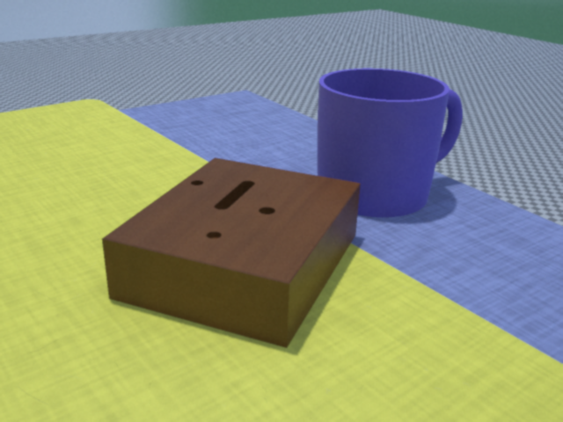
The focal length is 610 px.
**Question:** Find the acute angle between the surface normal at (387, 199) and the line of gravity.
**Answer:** Roughly 86°

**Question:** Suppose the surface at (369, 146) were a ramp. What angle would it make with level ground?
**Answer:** Roughly 88°

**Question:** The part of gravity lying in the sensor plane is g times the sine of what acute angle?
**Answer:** Roughly 64°

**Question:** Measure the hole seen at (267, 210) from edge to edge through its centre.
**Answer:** Roughly 0.8cm

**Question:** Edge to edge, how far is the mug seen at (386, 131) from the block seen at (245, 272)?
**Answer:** Roughly 2.4cm

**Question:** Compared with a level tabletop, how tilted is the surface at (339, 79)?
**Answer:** Roughly 90°

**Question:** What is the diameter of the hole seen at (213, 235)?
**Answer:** Roughly 0.7cm

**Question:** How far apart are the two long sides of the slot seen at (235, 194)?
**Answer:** Roughly 0.8cm

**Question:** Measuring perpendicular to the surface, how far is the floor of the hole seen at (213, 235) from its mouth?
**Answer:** Roughly 0.3cm

